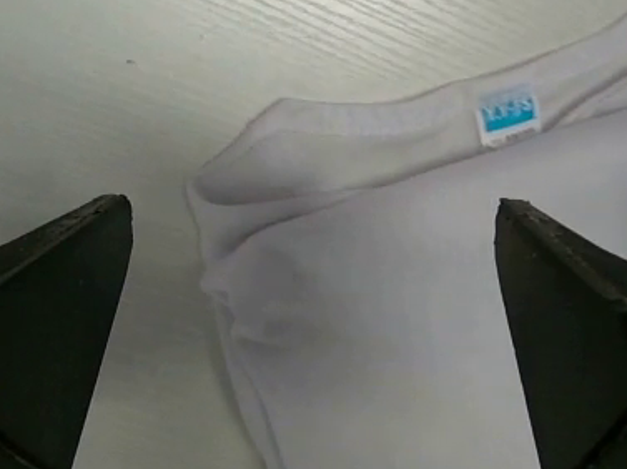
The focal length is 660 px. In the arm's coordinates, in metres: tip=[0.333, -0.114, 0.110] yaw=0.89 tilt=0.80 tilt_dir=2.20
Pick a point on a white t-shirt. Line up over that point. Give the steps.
White t-shirt: pixel (343, 217)
Spot straight below the gripper: (255, 155)
Gap right in the picture ≈ 0.033 m
Gap up in the picture ≈ -0.025 m
Picture right, in the arm's axes = (cos(yaw), sin(yaw)) = (cos(0.89), sin(0.89)) = (0.629, 0.777)
Picture up, in the arm's axes = (-sin(yaw), cos(yaw)) = (-0.777, 0.629)
Move = gap right × picture right + gap up × picture up = 0.033 × (0.629, 0.777) + (-0.025) × (-0.777, 0.629) = (0.040, 0.010) m
Target = tip + move = (0.333, -0.114) + (0.040, 0.010) = (0.373, -0.104) m
Distance to move = √(0.040² + 0.010²) = 0.041 m
Lined up already (within 0.02 m)? 0.041 ≥ 0.02, so no
